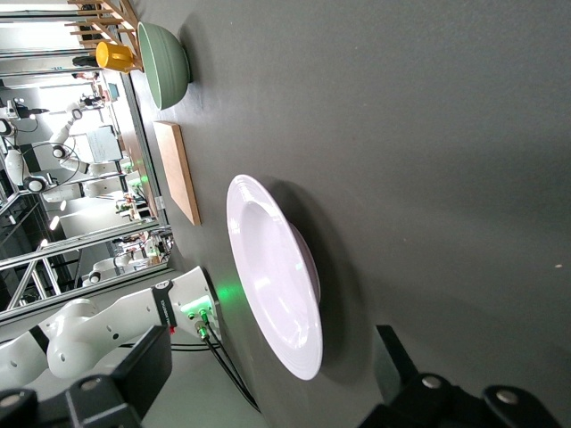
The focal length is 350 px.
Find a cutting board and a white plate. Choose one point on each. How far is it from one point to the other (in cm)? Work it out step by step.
Cutting board: at (169, 137), depth ≈ 79.2 cm
White plate: at (272, 256), depth ≈ 39.9 cm
Offset in the image plane ≈ 34.0 cm
Depth offset = 79.2 - 39.9 = 39.3 cm
Straight-line distance = sqrt(offset in the image plane^2 + depth offset^2) = sqrt(34.0^2 + 39.3^2) = 52.0 cm
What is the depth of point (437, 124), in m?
0.166
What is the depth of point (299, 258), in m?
0.262
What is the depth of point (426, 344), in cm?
21.3
